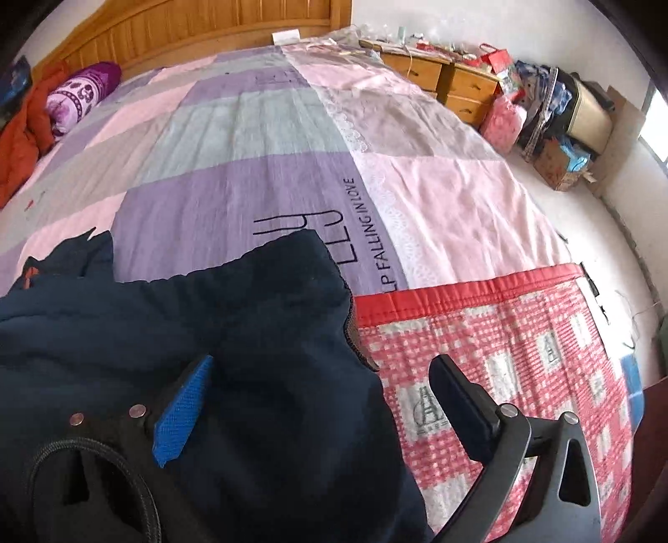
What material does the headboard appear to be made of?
Wood
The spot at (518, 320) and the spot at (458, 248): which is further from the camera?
The spot at (458, 248).
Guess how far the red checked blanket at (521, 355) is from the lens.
17.7 centimeters.
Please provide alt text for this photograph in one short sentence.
A gripper and a dark fabric item are seen in front of a bed in a cluttered bedroom.
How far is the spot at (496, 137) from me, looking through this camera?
126.1 centimeters.
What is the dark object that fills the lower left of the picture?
A dark navy fabric bag
